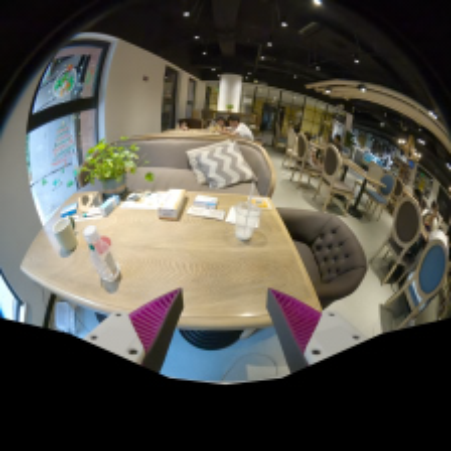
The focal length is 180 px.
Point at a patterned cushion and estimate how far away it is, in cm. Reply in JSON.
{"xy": [218, 166], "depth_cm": 138.2}
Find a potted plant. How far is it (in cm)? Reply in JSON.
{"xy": [105, 166], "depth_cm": 60.5}
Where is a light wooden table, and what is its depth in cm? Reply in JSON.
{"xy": [192, 262], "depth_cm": 49.2}
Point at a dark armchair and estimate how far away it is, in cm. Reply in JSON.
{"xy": [333, 252], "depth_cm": 81.3}
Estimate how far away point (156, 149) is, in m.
1.52
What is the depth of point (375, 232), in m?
2.11
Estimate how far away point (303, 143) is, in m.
2.54
